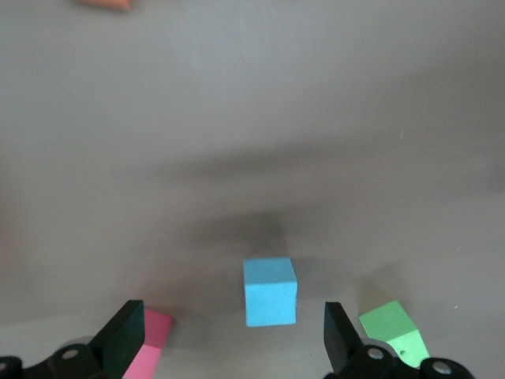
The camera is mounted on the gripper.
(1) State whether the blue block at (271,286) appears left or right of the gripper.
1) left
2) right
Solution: 2
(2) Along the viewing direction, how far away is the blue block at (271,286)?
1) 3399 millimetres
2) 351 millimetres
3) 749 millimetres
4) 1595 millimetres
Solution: 2
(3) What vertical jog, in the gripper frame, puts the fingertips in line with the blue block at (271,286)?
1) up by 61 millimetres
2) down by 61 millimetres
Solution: 2
